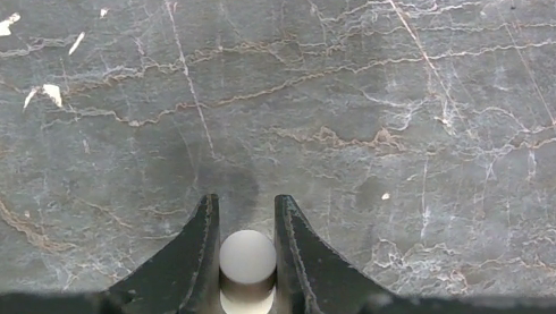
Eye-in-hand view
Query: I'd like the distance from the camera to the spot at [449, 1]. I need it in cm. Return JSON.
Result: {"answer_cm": 19.2}
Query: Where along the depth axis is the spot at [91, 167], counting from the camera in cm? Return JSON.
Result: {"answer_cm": 15.4}
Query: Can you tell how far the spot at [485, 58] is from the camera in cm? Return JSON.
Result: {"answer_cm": 19.8}
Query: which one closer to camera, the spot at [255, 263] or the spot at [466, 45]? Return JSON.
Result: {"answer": "spot at [255, 263]"}
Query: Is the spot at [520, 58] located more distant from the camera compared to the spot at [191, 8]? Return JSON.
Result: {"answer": true}
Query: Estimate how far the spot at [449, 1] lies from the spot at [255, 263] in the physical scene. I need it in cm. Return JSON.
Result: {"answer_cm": 13.2}
